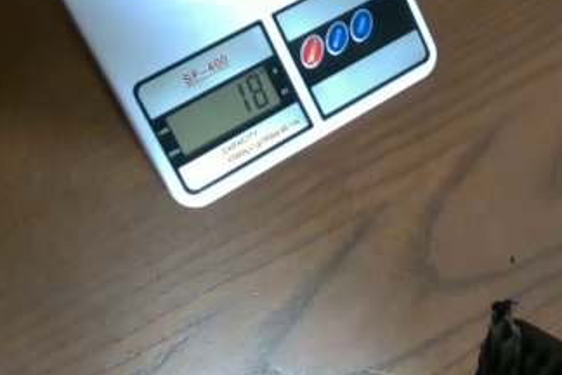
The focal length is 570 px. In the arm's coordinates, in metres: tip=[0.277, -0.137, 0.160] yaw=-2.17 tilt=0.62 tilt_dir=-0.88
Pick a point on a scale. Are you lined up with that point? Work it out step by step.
Scale: at (248, 19)
Going straight down, the gripper lands at: (147, 274)
Offset right in the picture ~ 0.041 m
Offset up in the picture ~ 0.115 m
Picture right, in the arm's axes = (cos(yaw), sin(yaw)) = (cos(-2.17), sin(-2.17)) = (-0.564, -0.826)
Picture up, in the arm's axes = (-sin(yaw), cos(yaw)) = (0.826, -0.564)
Move = offset right * picture right + offset up * picture up = 0.041 * (-0.564, -0.826) + 0.115 * (0.826, -0.564) = (0.072, -0.099) m
Target = tip + move = (0.277, -0.137) + (0.072, -0.099) = (0.349, -0.236) m
Length of the move = sqrt(0.072**2 + (-0.099)**2) = 0.122 m
Lined up (within 0.02 m)? 0.122 >= 0.02, so no
